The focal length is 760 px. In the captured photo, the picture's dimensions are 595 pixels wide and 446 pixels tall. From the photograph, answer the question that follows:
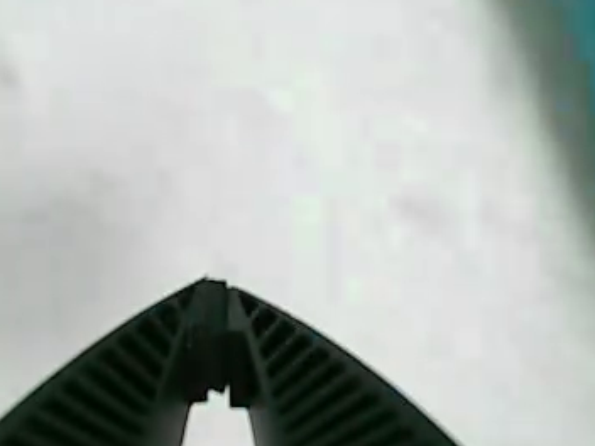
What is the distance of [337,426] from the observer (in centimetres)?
9.7

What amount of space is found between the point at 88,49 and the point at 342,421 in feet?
0.40

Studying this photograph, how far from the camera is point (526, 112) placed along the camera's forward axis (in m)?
0.17

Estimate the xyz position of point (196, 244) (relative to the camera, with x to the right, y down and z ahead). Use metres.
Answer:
(-0.024, 0.005, 0.183)

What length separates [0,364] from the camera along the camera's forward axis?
189 mm

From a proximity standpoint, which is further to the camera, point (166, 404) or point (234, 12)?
point (234, 12)

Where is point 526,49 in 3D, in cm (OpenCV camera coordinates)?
(5.1, -3.9, 17.3)

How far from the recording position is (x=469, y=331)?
17.7 cm

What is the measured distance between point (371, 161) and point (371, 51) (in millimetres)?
25

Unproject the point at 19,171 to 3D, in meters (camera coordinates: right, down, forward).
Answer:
(-0.069, -0.013, 0.187)

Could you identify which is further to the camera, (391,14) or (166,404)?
(391,14)

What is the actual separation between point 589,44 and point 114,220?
116 mm

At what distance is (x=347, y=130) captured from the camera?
178 millimetres

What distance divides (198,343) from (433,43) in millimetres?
96

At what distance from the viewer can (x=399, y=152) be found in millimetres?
177

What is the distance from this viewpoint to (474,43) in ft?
0.57

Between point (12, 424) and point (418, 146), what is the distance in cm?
11.2

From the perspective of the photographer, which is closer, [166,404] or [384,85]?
[166,404]

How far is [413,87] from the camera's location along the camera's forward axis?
0.18m

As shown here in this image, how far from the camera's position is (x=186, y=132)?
0.18m

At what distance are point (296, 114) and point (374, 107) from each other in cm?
1.8
